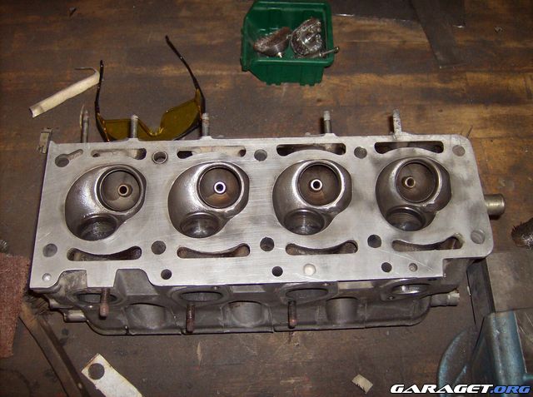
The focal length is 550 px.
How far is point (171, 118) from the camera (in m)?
0.652
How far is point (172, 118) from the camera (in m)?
0.652
